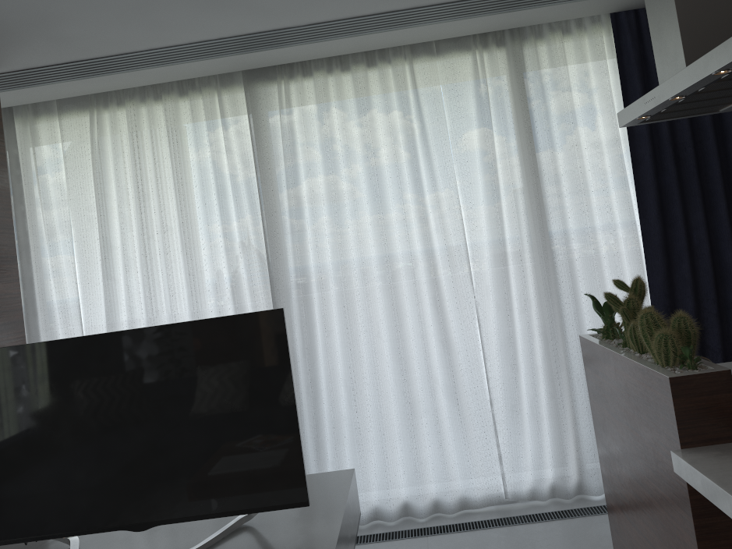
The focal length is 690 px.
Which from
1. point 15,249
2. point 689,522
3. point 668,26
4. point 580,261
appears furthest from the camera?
point 580,261

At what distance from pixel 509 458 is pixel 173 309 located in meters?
2.02

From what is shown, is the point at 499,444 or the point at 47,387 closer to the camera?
the point at 47,387

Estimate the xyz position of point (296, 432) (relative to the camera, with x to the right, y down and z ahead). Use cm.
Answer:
(-25, 56, 251)

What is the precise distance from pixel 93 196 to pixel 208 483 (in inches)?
83.1

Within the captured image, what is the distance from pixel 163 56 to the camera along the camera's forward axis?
332 centimetres

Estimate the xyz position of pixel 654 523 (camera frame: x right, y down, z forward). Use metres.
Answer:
(0.97, 0.83, 2.39)

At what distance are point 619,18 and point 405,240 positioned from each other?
66.4 inches

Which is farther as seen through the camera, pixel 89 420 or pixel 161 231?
pixel 161 231

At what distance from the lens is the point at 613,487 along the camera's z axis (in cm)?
287

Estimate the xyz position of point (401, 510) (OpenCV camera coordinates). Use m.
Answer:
(0.19, 1.27, 3.85)

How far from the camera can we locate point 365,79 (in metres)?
3.75

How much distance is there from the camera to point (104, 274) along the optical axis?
3.86m

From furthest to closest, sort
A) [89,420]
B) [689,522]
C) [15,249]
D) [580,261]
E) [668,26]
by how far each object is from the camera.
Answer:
[580,261]
[15,249]
[89,420]
[668,26]
[689,522]

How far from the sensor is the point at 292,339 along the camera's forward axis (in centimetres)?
388

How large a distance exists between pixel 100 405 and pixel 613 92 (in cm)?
300

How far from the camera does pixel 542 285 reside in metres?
3.75

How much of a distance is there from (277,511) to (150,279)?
5.45ft

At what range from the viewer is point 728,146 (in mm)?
3633

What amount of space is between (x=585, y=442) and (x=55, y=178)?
3283 mm

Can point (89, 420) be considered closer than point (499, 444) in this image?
Yes

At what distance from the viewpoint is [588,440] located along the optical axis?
3.75 metres

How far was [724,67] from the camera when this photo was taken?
6.00 feet
